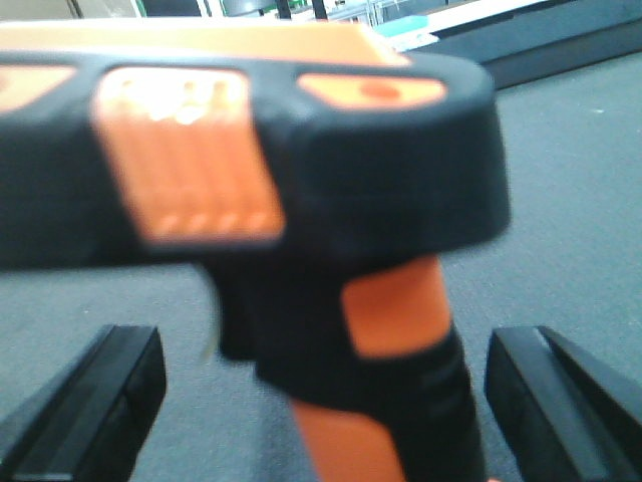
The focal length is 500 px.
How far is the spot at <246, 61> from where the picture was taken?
0.07 m.

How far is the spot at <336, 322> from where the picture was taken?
0.09 m.

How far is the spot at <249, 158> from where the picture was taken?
0.06 m.

